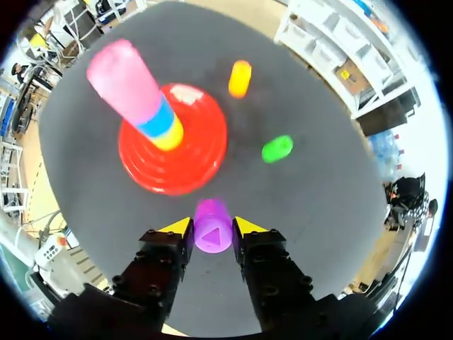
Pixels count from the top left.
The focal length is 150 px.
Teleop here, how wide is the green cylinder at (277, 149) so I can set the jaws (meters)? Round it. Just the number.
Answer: 0.03
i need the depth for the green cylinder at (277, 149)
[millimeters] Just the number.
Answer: 184
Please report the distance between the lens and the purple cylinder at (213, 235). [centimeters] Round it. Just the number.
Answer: 9
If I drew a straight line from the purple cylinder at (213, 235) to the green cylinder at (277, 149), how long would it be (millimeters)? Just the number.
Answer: 140
